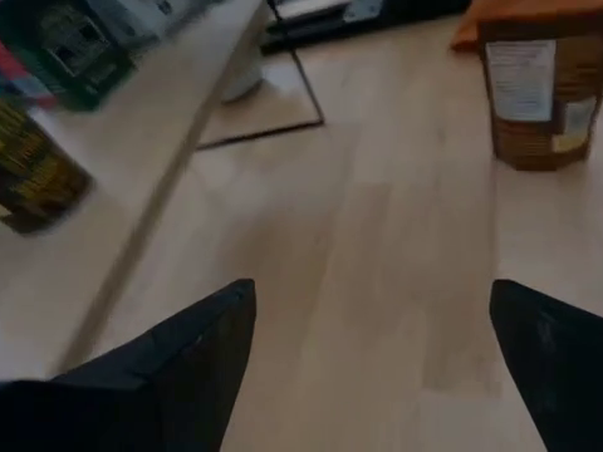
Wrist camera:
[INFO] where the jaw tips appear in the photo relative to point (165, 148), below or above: below
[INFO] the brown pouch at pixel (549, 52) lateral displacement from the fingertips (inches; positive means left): -4.7
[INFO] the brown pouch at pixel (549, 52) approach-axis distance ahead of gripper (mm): 173
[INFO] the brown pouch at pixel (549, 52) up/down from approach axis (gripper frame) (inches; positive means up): 2.9
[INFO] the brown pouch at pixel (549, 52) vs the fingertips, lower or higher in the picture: higher
